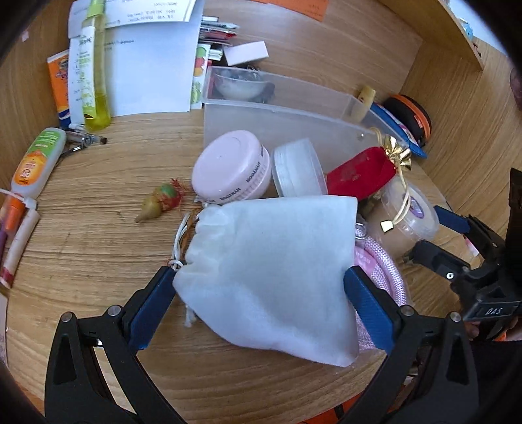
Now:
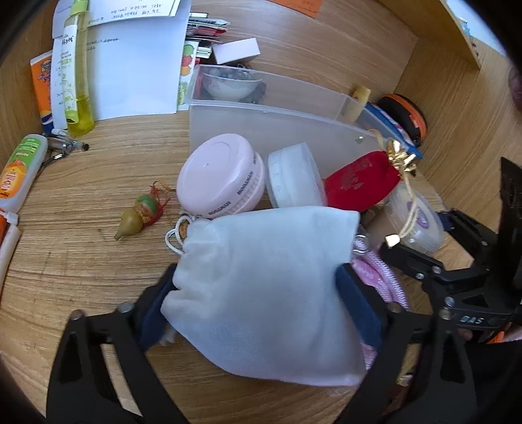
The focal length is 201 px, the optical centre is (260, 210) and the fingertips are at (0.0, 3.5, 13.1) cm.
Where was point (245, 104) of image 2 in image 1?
[255, 104]
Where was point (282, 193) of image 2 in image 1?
[286, 182]
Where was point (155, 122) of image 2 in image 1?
[170, 119]
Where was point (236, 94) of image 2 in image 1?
[245, 94]
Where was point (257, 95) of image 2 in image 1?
[266, 95]
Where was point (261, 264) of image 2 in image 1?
[265, 244]
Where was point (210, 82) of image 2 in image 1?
[221, 83]
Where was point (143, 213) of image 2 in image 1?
[163, 199]
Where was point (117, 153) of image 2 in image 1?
[134, 146]
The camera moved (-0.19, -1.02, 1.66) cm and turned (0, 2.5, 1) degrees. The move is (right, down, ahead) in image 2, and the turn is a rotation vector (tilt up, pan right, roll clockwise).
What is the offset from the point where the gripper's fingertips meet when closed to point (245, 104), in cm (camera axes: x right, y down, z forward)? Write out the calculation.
In image 1: (255, 104)
Lens distortion: too large to triangulate
Depth by eye ≈ 13.9 cm
Right of the camera ≈ -1.2 cm
Down from the camera ≈ -8.2 cm
From the fingertips = (right, down, depth) - fingertips = (-1.2, -8.2, 13.9) - (0.0, 3.5, 13.1) = (-1.2, -11.7, 0.8) cm
Would closing now pinch that exact spot? no
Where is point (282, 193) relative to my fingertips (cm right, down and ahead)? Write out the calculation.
In image 1: (286, 182)
Lens distortion: small
Without the rotation = (286, 182) rotated by (0, -2.5, -1) degrees = (277, 182)
Disparity in y = 182 - 193 = -11 px
Pixels from centre = 182 - 210 = -28 px
Depth = (focal length · move down - pixels from centre · move ahead) / disparity = (201 · (-1.02) - (-28) · 1.66) / (-11) = (-205.02 - (-46.48)) / (-11) = -158.54 / (-11) = 14.4 cm
Right of the camera = (x - centre x) · depth / focal length = (282 - 260) · 14.4 / 201 = 1.6 cm
Down from the camera = (y - centre y) · depth / focal length = (193 - 210) · 14.4 / 201 = -1.2 cm
From the fingertips = (right, down, depth) - fingertips = (1.6, -1.2, 14.4) - (0.0, 3.5, 13.1) = (1.6, -4.7, 1.3) cm
Would closing now pinch that exact spot? no
